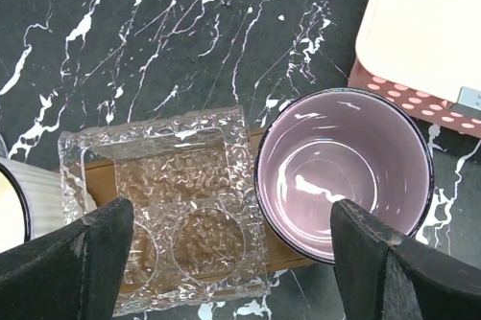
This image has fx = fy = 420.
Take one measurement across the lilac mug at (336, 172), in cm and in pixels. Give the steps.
True size: about 8.7 cm
Edges: (259, 200), (424, 142)
Size in pixels = sqrt((424 - 259)^2 + (200 - 142)^2) = 175 px
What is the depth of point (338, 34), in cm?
33.8
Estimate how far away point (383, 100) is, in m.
0.211
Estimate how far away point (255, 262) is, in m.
0.207
